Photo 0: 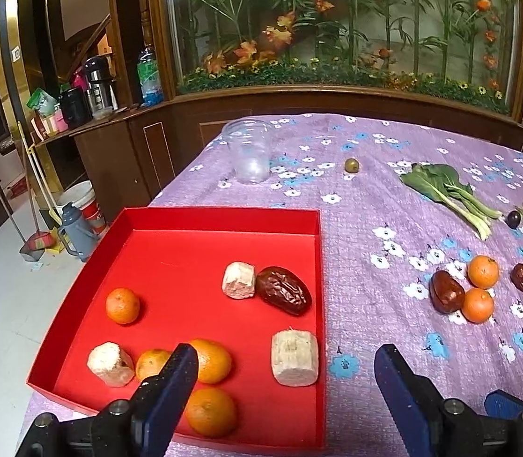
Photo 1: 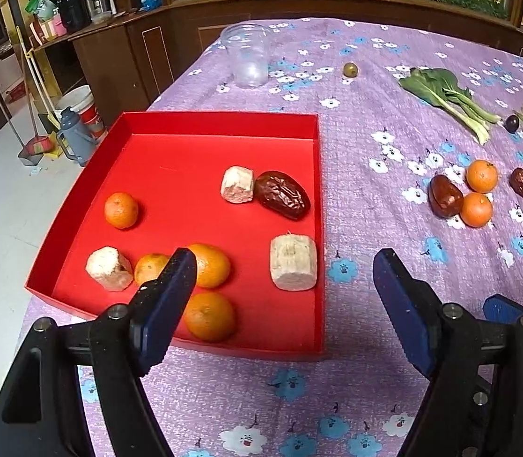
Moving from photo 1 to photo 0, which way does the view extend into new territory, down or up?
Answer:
up
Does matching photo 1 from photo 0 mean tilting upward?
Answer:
no
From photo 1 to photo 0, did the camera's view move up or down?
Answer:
up
